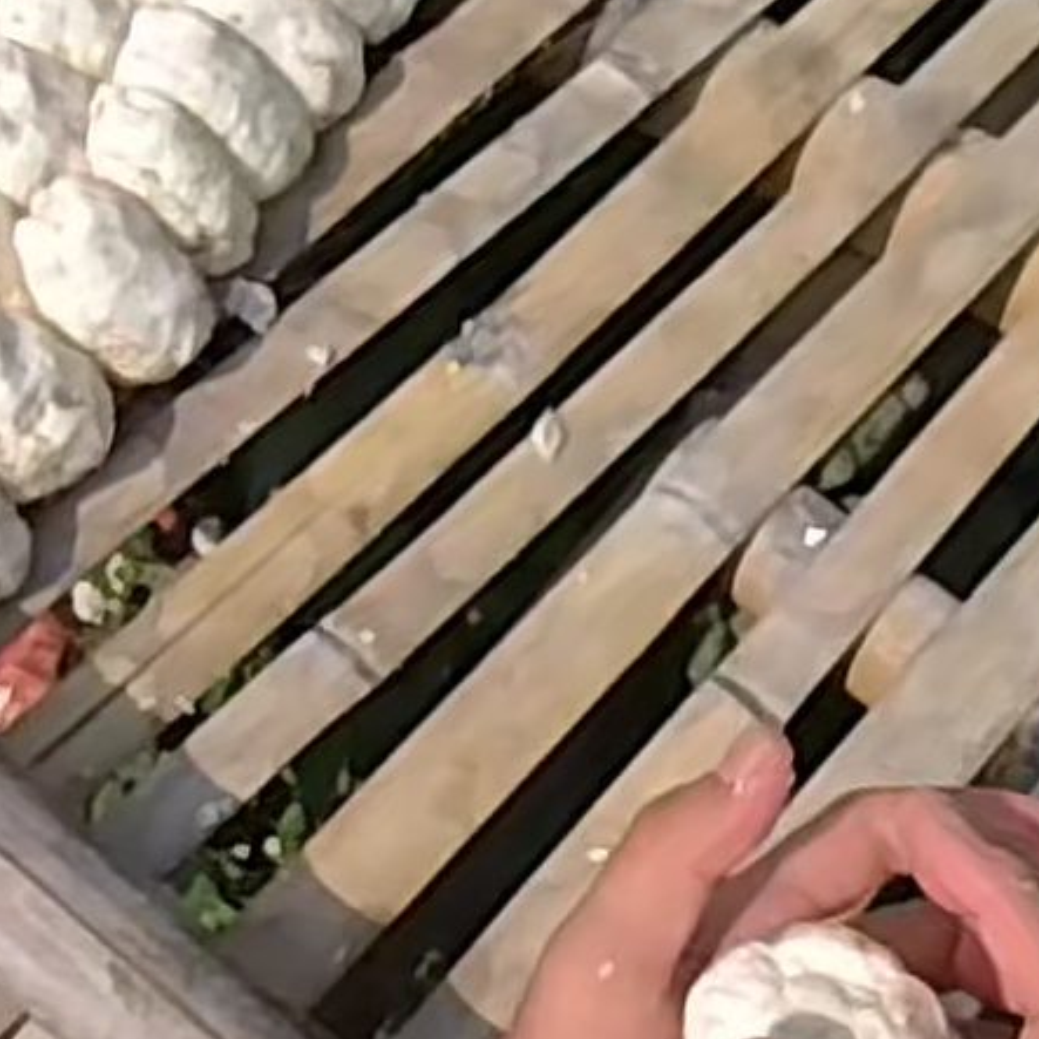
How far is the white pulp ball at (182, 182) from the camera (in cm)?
78.9
